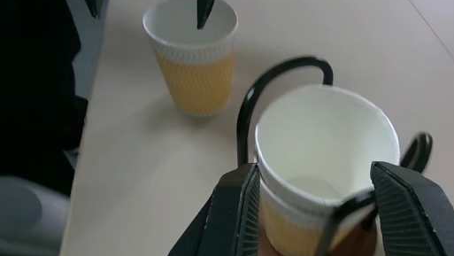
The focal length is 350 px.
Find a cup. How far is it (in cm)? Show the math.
Location: (196, 58)
Edges: (161, 68), (232, 40)
Size in the image = sqrt((232 - 161)^2 + (68 - 40)^2) = 76 px
True size ≈ 6.1 cm
Depth = focal length * true size / size in the image = 350 * 6.1 / 76 = 28.1 cm
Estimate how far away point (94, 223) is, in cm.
25.2
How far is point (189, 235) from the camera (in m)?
0.068
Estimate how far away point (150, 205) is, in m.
0.264
